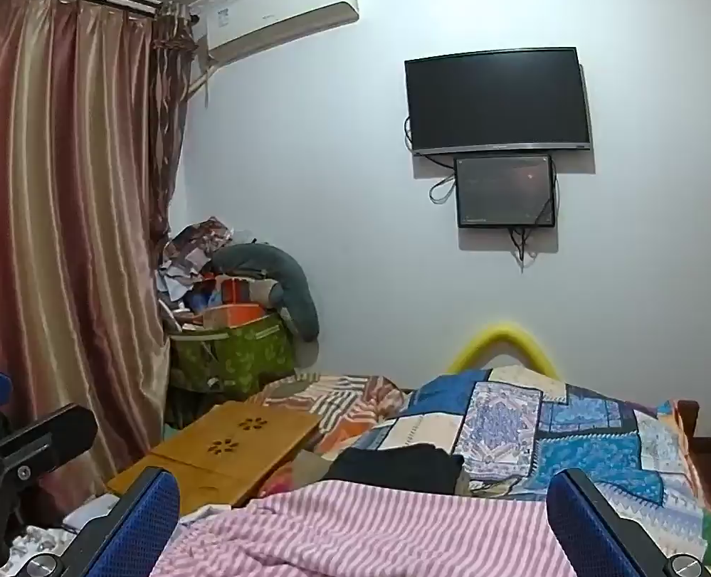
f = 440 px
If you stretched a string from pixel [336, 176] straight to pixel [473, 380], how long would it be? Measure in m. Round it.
1.25 metres.
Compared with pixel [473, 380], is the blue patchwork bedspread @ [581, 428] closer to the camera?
Yes.
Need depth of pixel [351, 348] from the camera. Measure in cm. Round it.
207 centimetres.
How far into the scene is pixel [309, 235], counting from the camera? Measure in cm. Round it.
208 centimetres.
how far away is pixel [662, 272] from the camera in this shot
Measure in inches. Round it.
57 inches.
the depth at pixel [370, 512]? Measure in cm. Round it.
57 centimetres.
